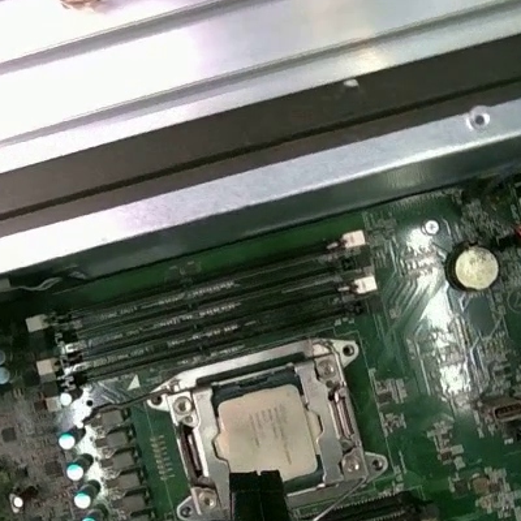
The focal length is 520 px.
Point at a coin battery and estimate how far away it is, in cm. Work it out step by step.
Pixel: (473, 266)
Opposite edges: (472, 244), (472, 291)
Size in the image = 291 − 244 = 47 px
True size ≈ 2.2 cm
Depth = focal length × true size ÷ size in the image = 520 × 2.2 ÷ 47 = 24.3 cm
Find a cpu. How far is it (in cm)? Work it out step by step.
Pixel: (267, 431)
Opposite edges: (218, 428), (318, 434)
Size in the image = √((318 − 218)² + (434 − 428)²) = 100 px
True size ≈ 4.6 cm
Depth = focal length × true size ÷ size in the image = 520 × 4.6 ÷ 100 = 23.9 cm
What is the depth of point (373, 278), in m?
0.227
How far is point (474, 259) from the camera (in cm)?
23.8
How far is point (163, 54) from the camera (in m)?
0.271
